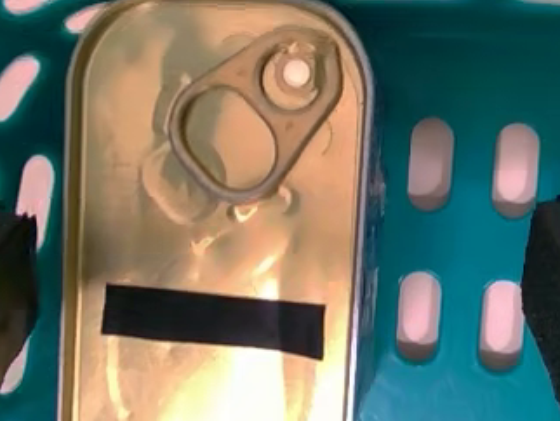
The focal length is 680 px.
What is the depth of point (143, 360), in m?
0.126
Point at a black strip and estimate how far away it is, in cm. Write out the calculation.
Position in the image: (138, 310)
Edge pixels: (105, 307), (321, 332)
Size in pixels = √((321 - 105)² + (332 - 307)²) = 217 px
Real size ≈ 4.1 cm
Depth = focal length · real size / size in pixels = 680 · 4.1 / 217 = 12.8 cm
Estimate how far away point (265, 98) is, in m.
0.120
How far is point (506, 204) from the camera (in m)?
0.161
